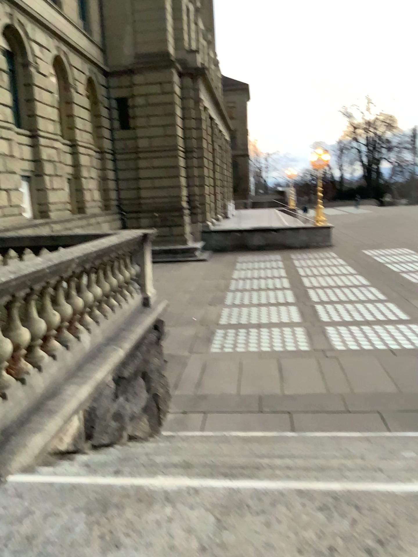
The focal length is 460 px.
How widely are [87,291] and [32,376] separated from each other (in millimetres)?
1356

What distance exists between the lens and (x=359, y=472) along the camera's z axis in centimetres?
337

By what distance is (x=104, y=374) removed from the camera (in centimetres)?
443

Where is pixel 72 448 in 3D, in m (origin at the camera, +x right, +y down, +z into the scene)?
(-1.10, 1.41, 3.71)

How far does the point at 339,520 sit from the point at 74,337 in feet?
9.78

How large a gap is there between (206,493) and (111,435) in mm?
2378

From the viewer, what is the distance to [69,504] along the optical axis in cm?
238

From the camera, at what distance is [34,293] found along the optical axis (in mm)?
3668

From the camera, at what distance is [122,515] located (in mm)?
2289

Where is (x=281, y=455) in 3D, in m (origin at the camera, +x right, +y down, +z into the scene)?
(0.61, 1.53, 3.88)

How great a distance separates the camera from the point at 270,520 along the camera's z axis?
7.16 feet

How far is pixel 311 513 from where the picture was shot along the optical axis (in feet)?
7.28

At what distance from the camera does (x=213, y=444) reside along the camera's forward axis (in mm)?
4258

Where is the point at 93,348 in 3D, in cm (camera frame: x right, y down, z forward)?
(-115, 76, 466)

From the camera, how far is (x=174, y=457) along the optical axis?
12.5ft
